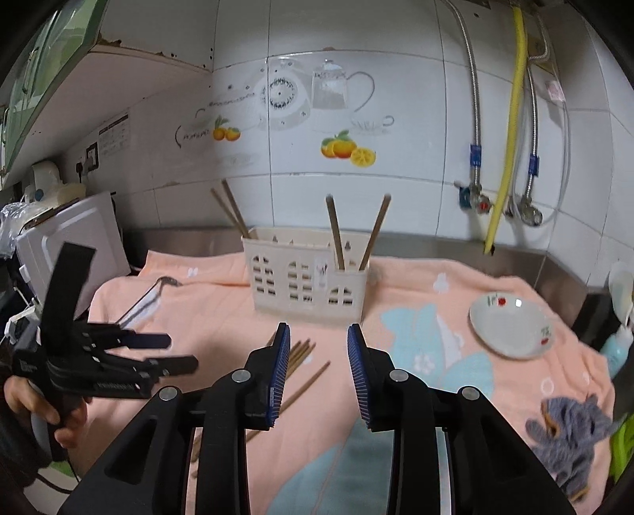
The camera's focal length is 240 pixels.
Determine whether the spot at pixel <356, 89> is located at a distance greater than 0.2 m from the camera.
A: Yes
B: No
A
Measured from the camera, is the spot at pixel <261, 399> farther than the spot at pixel <203, 253>?
A: Yes
B: No
B
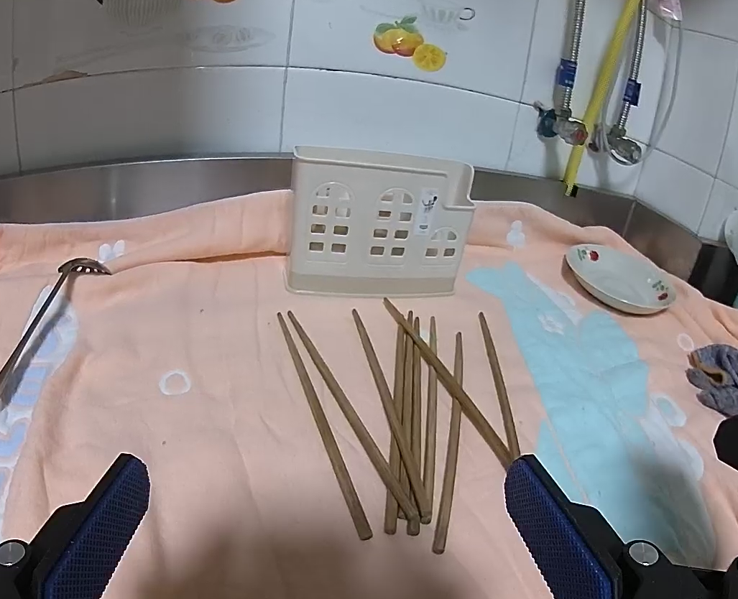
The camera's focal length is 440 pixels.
Determine whether the spot at pixel <274, 200> is located at a distance greater than 0.22 m from the camera.
A: No
B: Yes
B
Measured from the camera, is the spot at pixel <221, 90> farther than the spot at pixel <185, 490>?
A: Yes
B: No
A
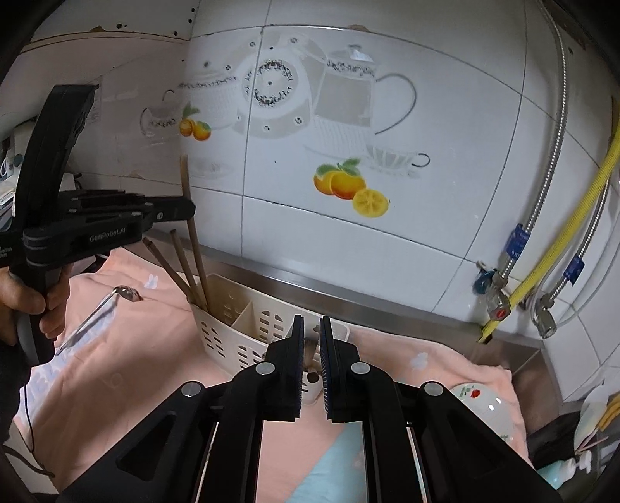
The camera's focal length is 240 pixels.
Determine whether the spot at pixel <481, 312> is located at a distance greater than 0.2 m from the camera.
A: No
B: Yes
B
Measured from the camera, is the spot at pixel <285, 395> farther than the spot at pixel <230, 194>?
A: Yes
B: No
B
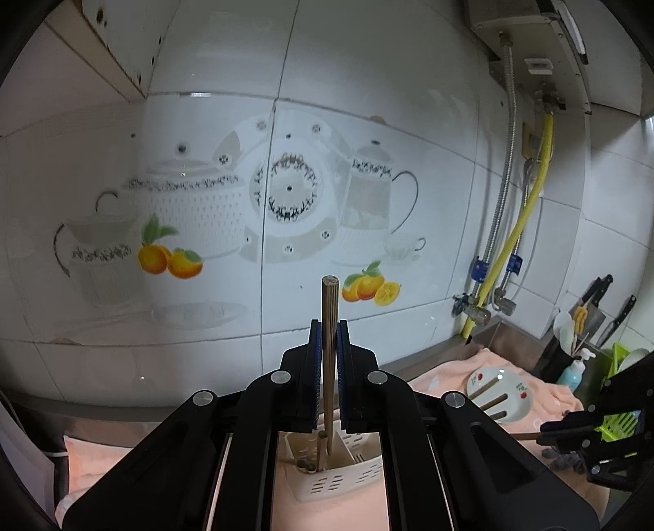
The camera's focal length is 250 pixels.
Determine whether the spot at pixel <173, 88> is located at a distance greater than 0.1 m from the camera.
A: No
B: Yes
B
Measured from the camera, is the spot at pixel <165, 273> farther than the spot at pixel <299, 265>?
A: No
B: Yes
A
